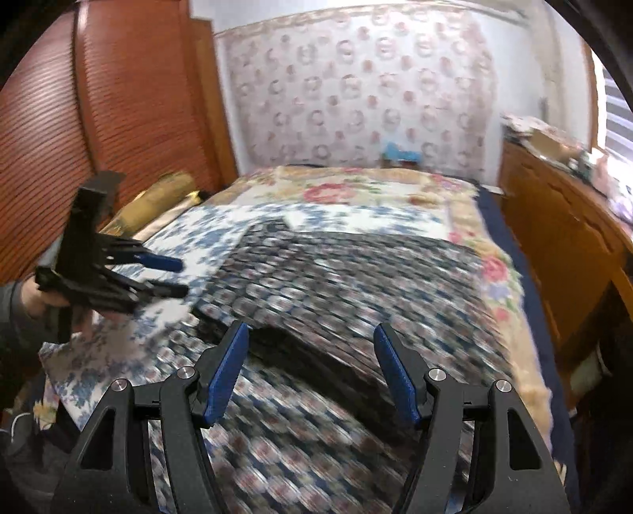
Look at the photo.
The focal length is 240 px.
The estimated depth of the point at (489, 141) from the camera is 141.7 cm.
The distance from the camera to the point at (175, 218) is 48.6 cm.
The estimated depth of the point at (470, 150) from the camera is 152.5 cm.
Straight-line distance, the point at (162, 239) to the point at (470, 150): 213.8 cm.
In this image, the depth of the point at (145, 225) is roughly 43.1 cm.
